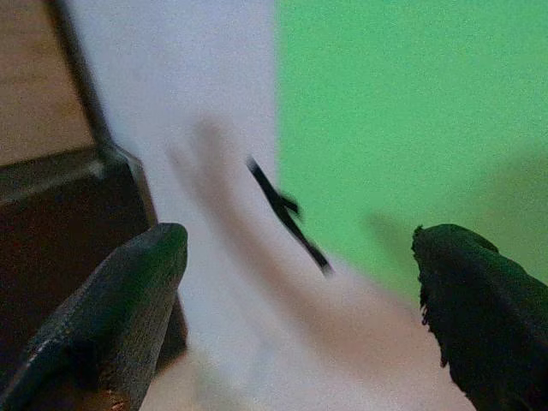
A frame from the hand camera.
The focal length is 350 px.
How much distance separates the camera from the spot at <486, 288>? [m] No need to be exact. about 0.07 metres
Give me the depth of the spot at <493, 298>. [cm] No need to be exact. about 7 centimetres
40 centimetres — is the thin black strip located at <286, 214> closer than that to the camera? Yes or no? yes
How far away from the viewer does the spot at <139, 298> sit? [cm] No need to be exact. about 7 centimetres
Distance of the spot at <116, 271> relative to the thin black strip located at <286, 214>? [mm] about 259 millimetres
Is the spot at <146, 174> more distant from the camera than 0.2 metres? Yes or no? yes
